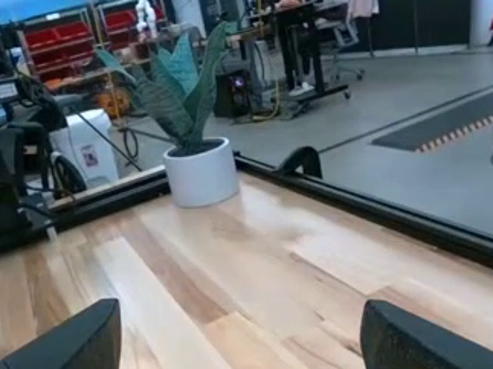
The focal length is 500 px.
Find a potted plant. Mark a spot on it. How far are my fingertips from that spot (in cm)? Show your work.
Where the fingertips would meet: pixel (246, 322), depth: about 10.9 cm
Potted plant: pixel (173, 92), depth: about 65.7 cm
Ahead = object depth - fingertip depth = 65.7 - 10.9 = 54.8 cm
Right of the fingertips: about -4.4 cm
Down from the fingertips: about -21.3 cm
Straight-line distance = sqrt(ahead^2 + right^2 + down^2) = sqrt(54.8^2 + (-4.4)^2 + (-21.3)^2) = 59.0 cm
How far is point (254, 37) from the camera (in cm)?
562.2
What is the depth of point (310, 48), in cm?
545.0
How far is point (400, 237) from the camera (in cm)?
48.5
